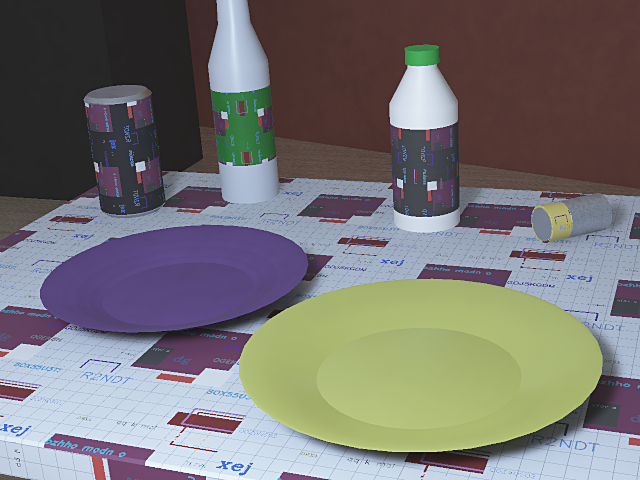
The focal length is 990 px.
The plate at pixel [174, 278] vs the can at pixel [125, 150]: is the first one farther from the camera?
Answer: no
How far into the scene is the bottle at pixel [424, 146], counting from the camera?
Answer: The camera is 86.8 centimetres from the bottle at pixel [424, 146].
Estimate, in the real 3D scene, the distance from the bottle at pixel [424, 146] to the spot at pixel [479, 339].
Answer: Approximately 23.5 centimetres.
Say the depth of the battery at pixel [571, 217].
Answer: Around 84.3 centimetres.
I need to know: is the spot at pixel [421, 383] over 80 centimetres from the camera?
Answer: no
Tell which is farther away: the spot at pixel [547, 298] or the spot at pixel [331, 63].
Answer: The farther one is the spot at pixel [331, 63].
What's the distance between the plate at pixel [174, 278] and the can at pixel [125, 150]?
Answer: They're about 19.1 centimetres apart.
